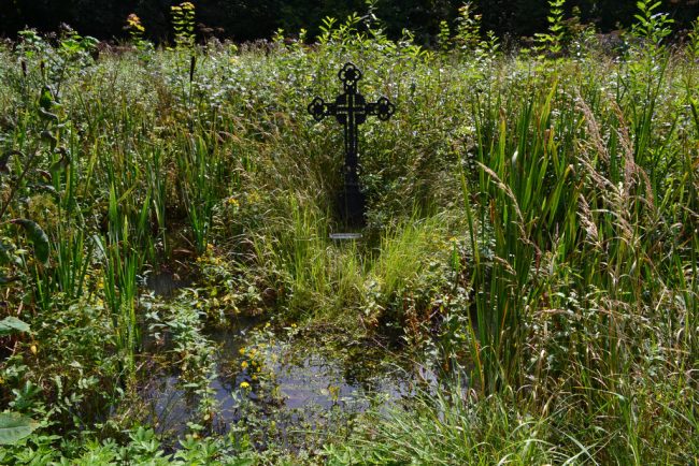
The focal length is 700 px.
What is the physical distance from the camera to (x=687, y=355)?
2.24 meters

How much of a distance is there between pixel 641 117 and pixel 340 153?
2.83m

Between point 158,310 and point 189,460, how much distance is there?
67.1 inches

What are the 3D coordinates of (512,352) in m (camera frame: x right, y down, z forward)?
(0.61, 0.45, 2.61)

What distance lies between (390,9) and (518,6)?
2859mm

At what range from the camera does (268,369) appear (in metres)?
3.46

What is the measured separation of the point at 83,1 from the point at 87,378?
1571 cm

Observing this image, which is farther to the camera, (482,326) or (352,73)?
(352,73)

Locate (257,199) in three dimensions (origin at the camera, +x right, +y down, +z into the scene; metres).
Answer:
(-0.62, -0.23, 4.74)

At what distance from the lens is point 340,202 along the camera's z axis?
520 cm

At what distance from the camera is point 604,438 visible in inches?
84.8

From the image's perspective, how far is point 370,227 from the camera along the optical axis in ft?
15.8

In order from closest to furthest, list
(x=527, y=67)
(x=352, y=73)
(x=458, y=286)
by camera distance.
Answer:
(x=458, y=286) → (x=352, y=73) → (x=527, y=67)

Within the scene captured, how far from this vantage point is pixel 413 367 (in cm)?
349

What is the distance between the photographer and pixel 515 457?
2164mm

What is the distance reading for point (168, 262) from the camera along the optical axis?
467 cm

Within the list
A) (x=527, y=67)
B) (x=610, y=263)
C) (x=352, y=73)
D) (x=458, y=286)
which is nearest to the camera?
(x=610, y=263)

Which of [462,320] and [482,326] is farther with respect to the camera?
[462,320]

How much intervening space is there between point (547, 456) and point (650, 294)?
2.46 ft

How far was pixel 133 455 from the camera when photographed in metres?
2.51

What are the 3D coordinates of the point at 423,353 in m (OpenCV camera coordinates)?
(0.37, 0.61, 3.56)

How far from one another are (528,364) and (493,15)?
15.0 meters
